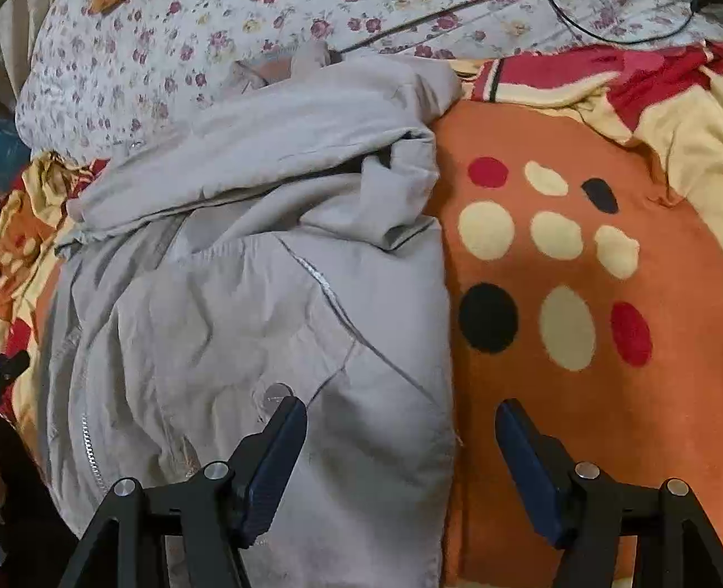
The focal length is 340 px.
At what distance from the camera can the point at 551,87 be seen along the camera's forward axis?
0.238 meters

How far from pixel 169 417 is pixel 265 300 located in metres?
0.080

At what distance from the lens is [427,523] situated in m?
0.107

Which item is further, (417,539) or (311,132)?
(311,132)

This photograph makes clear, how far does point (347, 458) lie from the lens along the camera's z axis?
119 millimetres

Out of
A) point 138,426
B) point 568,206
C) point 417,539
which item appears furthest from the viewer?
point 568,206

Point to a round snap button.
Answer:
[275, 395]

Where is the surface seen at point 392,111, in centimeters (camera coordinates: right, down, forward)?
(1.7, -11.5, 19.1)

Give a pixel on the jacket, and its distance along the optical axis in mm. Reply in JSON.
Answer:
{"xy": [259, 294], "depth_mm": 162}

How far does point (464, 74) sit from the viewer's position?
30.8 centimetres

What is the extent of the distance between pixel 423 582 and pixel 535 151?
0.877 ft

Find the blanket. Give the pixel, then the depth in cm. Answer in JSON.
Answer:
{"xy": [642, 377], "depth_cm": 12.0}

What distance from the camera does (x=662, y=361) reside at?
120 millimetres

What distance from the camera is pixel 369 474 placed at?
0.115m

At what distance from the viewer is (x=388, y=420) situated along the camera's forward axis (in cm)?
12.0

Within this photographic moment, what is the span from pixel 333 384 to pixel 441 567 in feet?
0.297

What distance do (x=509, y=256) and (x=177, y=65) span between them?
54.2cm

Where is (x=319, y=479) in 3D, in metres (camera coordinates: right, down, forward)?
(-0.018, 0.071, 0.117)

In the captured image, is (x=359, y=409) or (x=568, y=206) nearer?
(x=359, y=409)

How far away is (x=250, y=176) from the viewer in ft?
0.640
